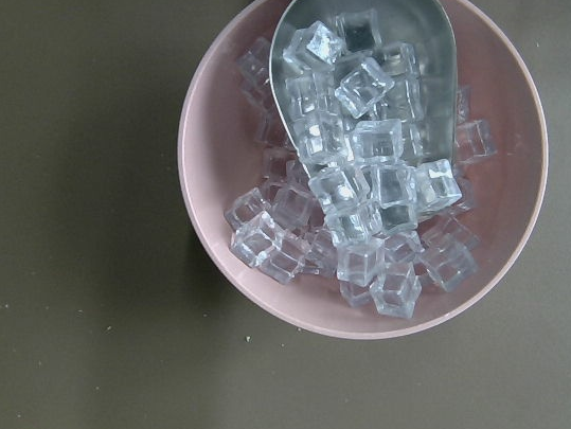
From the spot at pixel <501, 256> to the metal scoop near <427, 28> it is 13 cm.
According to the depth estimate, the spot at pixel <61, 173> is 35 cm from the camera.
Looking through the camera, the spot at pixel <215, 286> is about 36 cm away.
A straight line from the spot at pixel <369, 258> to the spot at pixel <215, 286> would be 13 cm long.
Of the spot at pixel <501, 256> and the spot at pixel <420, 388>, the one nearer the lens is the spot at pixel <501, 256>.
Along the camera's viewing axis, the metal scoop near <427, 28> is 25 cm out.
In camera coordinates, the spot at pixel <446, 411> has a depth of 36 cm.
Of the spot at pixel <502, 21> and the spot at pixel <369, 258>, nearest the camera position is the spot at pixel <369, 258>.
